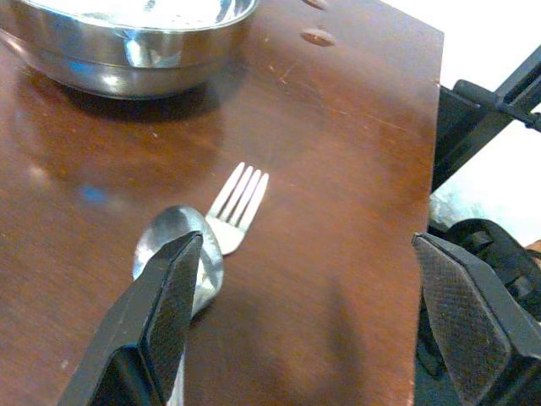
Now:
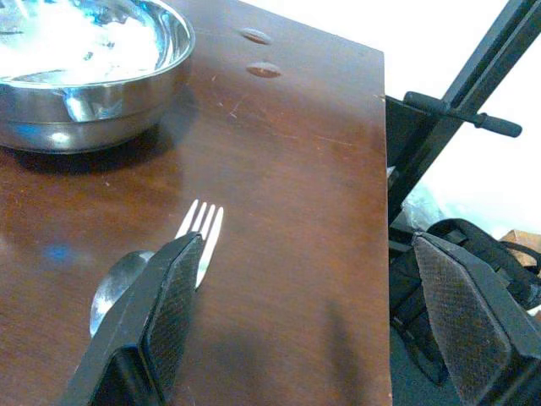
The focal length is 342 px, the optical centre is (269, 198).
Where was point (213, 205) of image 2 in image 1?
[258, 170]
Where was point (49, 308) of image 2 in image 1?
[95, 248]
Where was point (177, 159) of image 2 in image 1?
[224, 119]
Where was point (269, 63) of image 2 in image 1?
[324, 31]
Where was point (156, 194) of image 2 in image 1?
[202, 151]
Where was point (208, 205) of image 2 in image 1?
[253, 169]
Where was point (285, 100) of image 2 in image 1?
[337, 72]
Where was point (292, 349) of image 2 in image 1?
[320, 324]
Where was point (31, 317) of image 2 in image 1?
[78, 254]
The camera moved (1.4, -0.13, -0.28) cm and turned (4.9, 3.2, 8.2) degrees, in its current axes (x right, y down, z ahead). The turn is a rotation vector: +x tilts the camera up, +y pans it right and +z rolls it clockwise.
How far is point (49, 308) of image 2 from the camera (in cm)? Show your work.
In image 1: (95, 248)
Lens distortion: small
With the camera's turn undone = (95, 248) rotated by (-4.9, -3.2, -8.2) degrees = (78, 307)
Disparity in x = 78 - 49 = 29 px
Pixels from centre = 78 - 269 = -191 px
Depth = (focal length × move right - pixels from centre × move ahead) / disparity = (342 × 1.4 - (-191) × (-0.28)) / 29 = (478.8 - 53.48) / 29 = 425.32 / 29 = 14.7 cm
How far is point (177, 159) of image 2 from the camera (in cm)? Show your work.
In image 1: (224, 119)
Lens distortion: small
With the camera's turn undone = (224, 119) rotated by (-4.9, -3.2, -8.2) degrees = (197, 157)
Disparity in x = 197 - 177 = 20 px
Pixels from centre = 197 - 269 = -72 px
Depth = (focal length × move right - pixels from centre × move ahead) / disparity = (342 × 1.4 - (-72) × (-0.28)) / 20 = (478.8 - 20.16) / 20 = 458.64 / 20 = 22.9 cm
